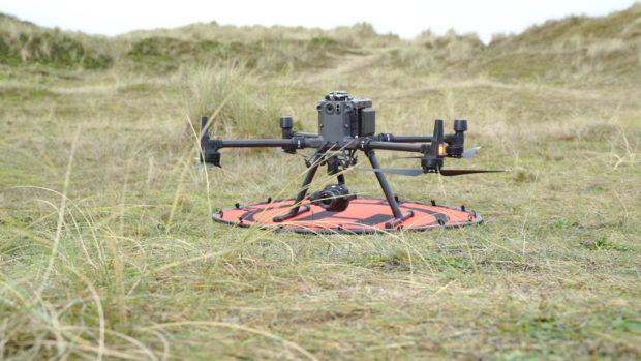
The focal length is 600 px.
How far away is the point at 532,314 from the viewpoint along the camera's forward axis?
1.83 metres

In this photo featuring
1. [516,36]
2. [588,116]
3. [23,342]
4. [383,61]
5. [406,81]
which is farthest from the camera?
[516,36]

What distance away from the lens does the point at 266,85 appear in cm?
887

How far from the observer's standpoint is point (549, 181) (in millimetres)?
5727

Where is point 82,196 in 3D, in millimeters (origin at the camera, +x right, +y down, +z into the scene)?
(-2033, 132, 5156)

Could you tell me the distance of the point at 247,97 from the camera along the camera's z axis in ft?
23.3

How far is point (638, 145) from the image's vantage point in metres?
7.18

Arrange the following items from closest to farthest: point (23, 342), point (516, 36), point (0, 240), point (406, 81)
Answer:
point (23, 342)
point (0, 240)
point (406, 81)
point (516, 36)

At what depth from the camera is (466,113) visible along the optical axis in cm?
968

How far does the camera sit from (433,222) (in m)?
4.05

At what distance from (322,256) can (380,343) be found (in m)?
1.25

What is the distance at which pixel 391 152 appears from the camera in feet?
23.7

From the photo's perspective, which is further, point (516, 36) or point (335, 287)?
point (516, 36)

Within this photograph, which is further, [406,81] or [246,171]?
[406,81]

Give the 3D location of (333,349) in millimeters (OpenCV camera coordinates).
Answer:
(35, 452, 1621)

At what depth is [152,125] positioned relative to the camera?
8.70m

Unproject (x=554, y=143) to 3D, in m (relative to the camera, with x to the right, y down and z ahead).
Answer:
(2.99, -0.47, 7.71)

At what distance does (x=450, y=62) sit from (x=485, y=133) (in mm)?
12545

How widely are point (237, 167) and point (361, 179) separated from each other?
4.36 ft

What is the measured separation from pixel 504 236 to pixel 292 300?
1.98m

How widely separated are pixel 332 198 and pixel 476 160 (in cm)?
368

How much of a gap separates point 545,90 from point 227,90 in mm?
7074

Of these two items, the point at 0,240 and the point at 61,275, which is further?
the point at 0,240
